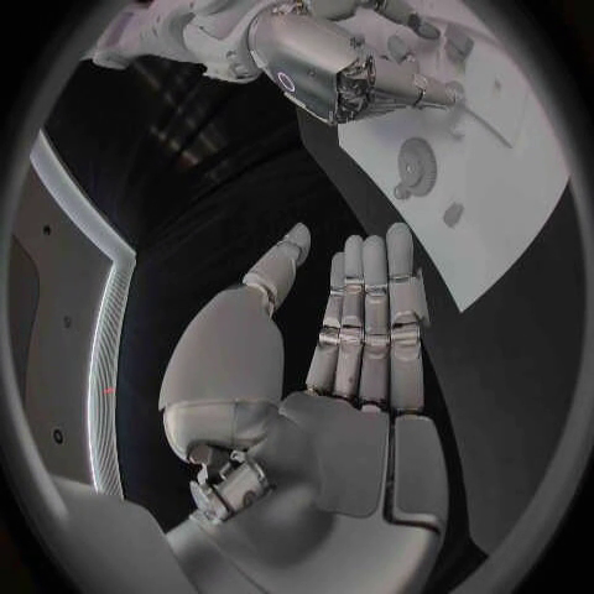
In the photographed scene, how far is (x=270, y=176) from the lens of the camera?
107.0 cm

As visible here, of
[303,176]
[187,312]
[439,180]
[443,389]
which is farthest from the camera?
[303,176]

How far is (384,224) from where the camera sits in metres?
0.321

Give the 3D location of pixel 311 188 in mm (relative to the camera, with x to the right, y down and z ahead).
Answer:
(66, -531, 947)

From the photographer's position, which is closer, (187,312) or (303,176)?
(187,312)

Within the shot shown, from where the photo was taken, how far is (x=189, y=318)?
77.9 centimetres

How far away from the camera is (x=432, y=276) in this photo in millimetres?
221

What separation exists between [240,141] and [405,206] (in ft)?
4.246

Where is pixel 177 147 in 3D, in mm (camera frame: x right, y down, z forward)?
(-898, -872, 840)

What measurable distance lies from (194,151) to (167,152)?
0.216m

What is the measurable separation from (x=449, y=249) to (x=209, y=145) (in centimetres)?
144.2

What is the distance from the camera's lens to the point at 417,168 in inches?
5.82

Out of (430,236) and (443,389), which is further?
(443,389)

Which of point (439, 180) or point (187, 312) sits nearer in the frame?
point (439, 180)

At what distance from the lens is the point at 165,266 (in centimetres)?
98.6

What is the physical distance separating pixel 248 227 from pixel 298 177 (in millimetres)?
433

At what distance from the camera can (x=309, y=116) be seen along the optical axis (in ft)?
1.436

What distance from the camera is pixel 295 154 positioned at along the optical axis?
1.129 metres

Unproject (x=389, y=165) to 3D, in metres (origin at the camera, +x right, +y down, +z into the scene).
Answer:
(0.143, -0.171, 0.217)

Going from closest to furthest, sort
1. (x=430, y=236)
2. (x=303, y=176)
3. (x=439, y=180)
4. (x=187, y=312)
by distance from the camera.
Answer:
(x=439, y=180), (x=430, y=236), (x=187, y=312), (x=303, y=176)

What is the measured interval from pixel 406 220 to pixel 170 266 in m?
1.325

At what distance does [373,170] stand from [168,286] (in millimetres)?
1200

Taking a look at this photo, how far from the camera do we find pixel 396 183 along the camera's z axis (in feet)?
0.722
